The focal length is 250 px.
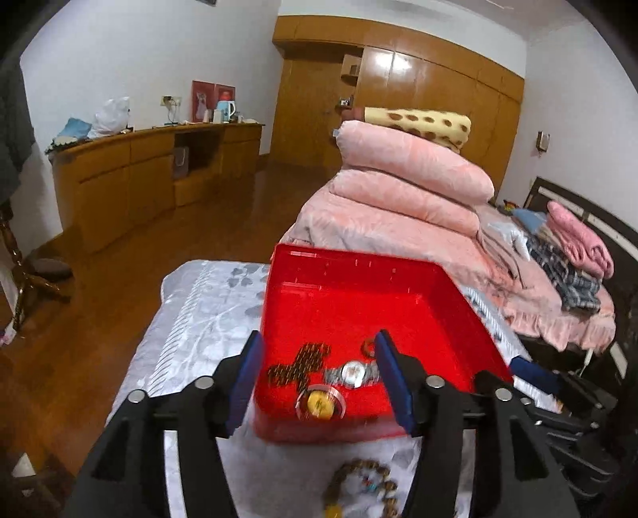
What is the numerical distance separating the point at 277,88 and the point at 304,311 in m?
4.059

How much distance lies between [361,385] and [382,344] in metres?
0.149

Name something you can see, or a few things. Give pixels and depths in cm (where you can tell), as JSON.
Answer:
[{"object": "floor", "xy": [100, 319]}, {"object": "polished metal watch", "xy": [353, 373], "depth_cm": 23.2}]

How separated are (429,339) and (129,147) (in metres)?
1.589

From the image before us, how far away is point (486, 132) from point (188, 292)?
11.994 ft

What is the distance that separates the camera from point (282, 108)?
3.227 meters

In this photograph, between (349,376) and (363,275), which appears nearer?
(349,376)

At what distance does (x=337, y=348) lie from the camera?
275 mm

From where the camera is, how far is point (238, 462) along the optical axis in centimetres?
14.6

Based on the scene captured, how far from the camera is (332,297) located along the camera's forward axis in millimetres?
348

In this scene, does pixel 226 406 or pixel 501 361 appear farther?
pixel 501 361

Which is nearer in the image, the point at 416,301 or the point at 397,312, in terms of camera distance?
the point at 397,312

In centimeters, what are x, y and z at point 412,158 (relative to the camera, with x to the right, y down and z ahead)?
(33.2, -40.2, 76.2)

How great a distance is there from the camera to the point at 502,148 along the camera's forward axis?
7.660 ft

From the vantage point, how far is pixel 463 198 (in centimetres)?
80.4

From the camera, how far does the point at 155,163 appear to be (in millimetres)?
1186

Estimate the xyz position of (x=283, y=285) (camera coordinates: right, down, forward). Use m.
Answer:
(-0.051, 0.020, 0.345)

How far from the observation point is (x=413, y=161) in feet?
2.514
